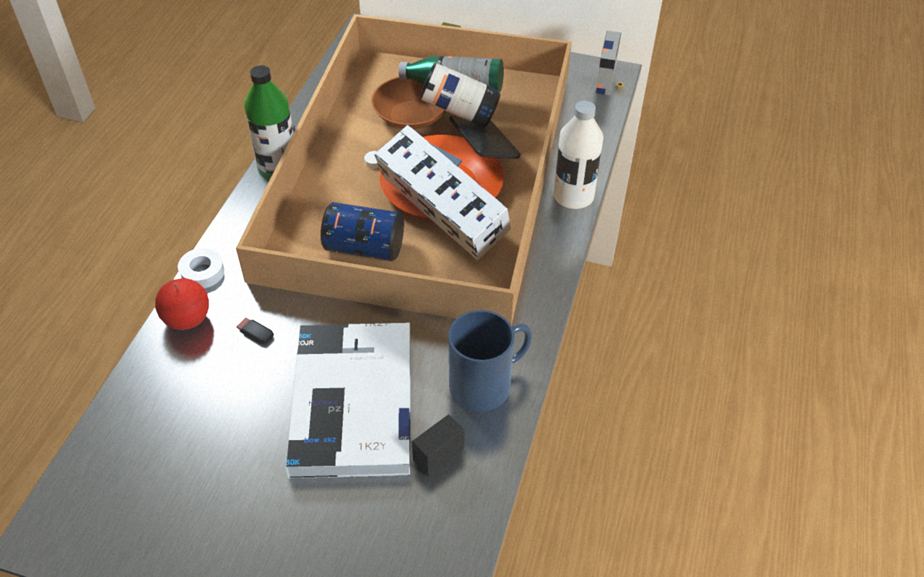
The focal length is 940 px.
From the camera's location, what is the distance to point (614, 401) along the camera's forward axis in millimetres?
1999

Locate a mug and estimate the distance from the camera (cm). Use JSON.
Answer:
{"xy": [483, 343], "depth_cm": 125.7}

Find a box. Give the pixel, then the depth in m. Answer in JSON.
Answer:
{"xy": [443, 192], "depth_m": 1.375}

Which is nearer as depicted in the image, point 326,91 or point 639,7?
point 326,91

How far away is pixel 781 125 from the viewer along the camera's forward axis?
2.603 m

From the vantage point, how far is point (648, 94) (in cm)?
269.0

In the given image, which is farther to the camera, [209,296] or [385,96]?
[385,96]

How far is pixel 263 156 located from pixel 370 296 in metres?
0.324

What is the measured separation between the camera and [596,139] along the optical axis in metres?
1.398

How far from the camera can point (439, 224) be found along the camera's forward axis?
1422mm

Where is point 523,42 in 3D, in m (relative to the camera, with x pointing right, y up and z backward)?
(0.110, 0.440, -1.672)

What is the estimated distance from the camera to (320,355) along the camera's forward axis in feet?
4.141

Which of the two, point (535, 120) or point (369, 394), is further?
point (535, 120)

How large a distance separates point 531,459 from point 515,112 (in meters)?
0.710

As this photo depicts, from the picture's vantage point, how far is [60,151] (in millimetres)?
2514

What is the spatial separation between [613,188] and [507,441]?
3.266 feet

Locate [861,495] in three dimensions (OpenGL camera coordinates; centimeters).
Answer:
(79.2, -41.0, -185.7)

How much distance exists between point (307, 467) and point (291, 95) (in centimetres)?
173.2

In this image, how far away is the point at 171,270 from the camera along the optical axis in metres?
2.238
